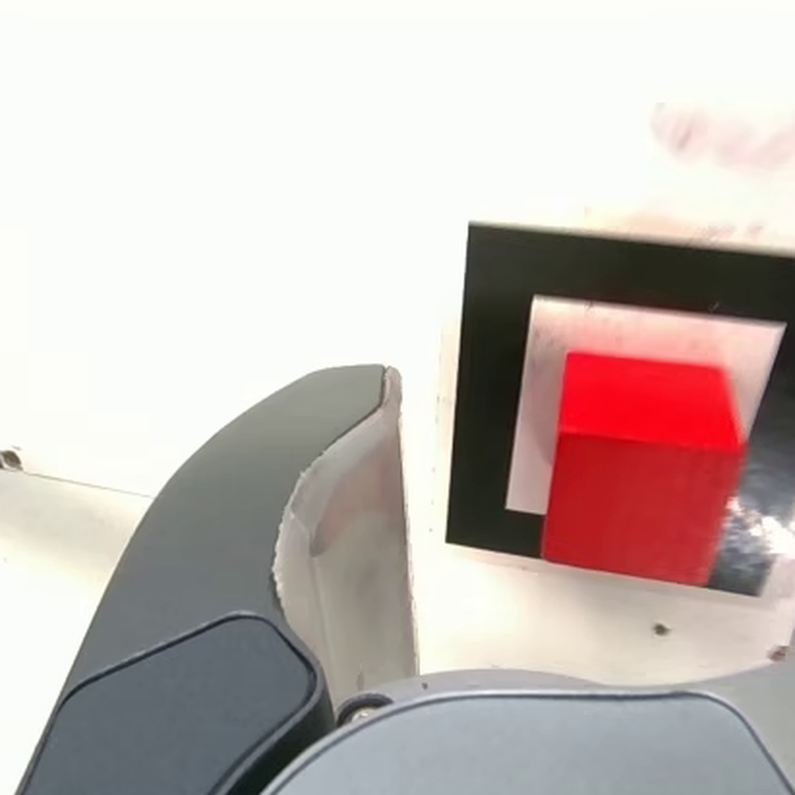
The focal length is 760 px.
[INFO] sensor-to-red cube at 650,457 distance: 17.0 cm
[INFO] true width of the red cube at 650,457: 4.1 cm
